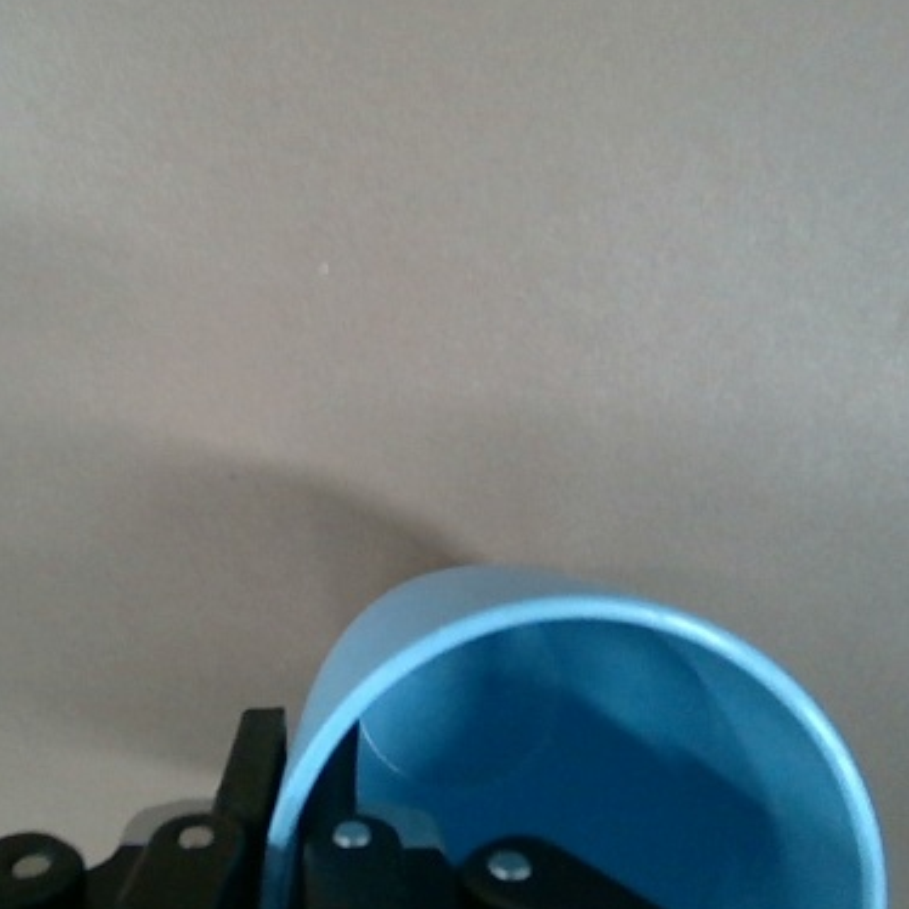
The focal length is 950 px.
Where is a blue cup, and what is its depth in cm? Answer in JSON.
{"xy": [572, 715], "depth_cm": 21.3}
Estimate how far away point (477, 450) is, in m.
0.220
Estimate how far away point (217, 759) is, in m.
0.230
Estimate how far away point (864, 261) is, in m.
0.216
